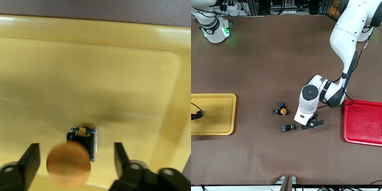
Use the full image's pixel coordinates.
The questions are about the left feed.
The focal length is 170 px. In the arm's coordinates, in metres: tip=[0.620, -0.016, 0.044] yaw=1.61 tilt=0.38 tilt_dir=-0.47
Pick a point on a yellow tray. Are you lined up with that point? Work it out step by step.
Yellow tray: at (190, 92)
Going straight down, the gripper lands at: (77, 145)
Offset right in the picture ≈ 0.099 m
Offset up in the picture ≈ 0.056 m
Picture right, in the arm's axes = (cos(yaw), sin(yaw)) = (cos(1.61), sin(1.61)) = (-0.039, 0.999)
Picture up, in the arm's axes = (-sin(yaw), cos(yaw)) = (-0.999, -0.039)
Move = offset right × picture right + offset up × picture up = 0.099 × (-0.039, 0.999) + 0.056 × (-0.999, -0.039) = (-0.060, 0.097) m
Goal = tip + move = (0.620, -0.016) + (-0.060, 0.097) = (0.560, 0.081) m
Length of the move = √((-0.060)² + 0.097²) = 0.114 m
Lined up (within 0.02 m)? 0.114 ≥ 0.02, so no
